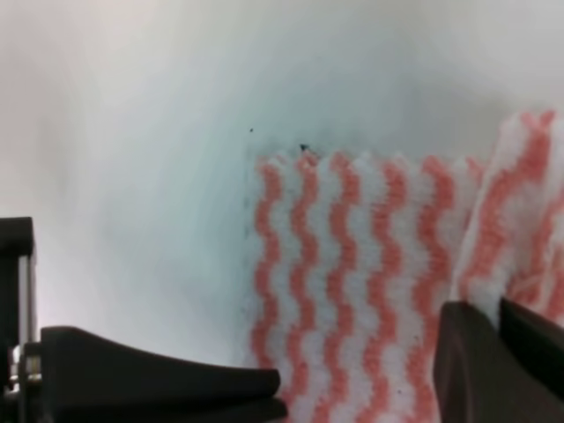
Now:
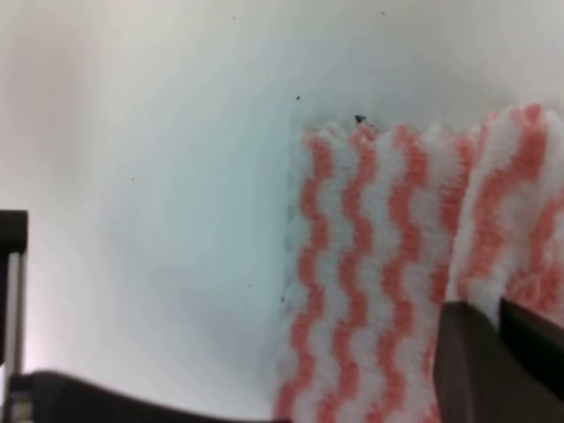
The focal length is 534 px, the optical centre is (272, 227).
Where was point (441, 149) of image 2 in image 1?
[372, 172]
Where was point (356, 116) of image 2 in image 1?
[301, 145]
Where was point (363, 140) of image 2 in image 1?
[306, 165]
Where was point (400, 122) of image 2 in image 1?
[338, 149]
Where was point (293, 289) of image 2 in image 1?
[251, 300]
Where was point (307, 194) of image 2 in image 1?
[260, 214]
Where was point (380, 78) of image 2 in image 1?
[319, 111]
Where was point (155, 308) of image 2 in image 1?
[128, 324]
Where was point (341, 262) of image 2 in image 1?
[292, 274]
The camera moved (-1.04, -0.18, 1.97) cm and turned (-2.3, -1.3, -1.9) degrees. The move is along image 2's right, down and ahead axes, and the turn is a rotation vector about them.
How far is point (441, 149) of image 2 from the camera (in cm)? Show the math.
Same point in image 1: (372, 172)
Lens distortion: small
Corrected for the turn = (372, 172) rotated by (2.3, 1.3, 1.9) degrees = (387, 154)
Disparity in x = 387 - 441 = -54 px
Pixels from centre = 387 - 272 = 115 px
Depth = (focal length * move right - pixels from centre * move ahead) / disparity = (534 * (-1.04) - 115 * 1.97) / (-54) = (-555.36 - 226.55) / (-54) = -781.91 / (-54) = 14.5 cm
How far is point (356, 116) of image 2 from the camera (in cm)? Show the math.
Same point in image 1: (301, 145)
Lens distortion: small
Corrected for the turn = (301, 145) rotated by (2.3, 1.3, 1.9) degrees = (316, 124)
Disparity in x = 316 - 356 = -40 px
Pixels from centre = 316 - 272 = 44 px
Depth = (focal length * move right - pixels from centre * move ahead) / disparity = (534 * (-1.04) - 44 * 1.97) / (-40) = (-555.36 - 86.68) / (-40) = -642.04 / (-40) = 16.1 cm
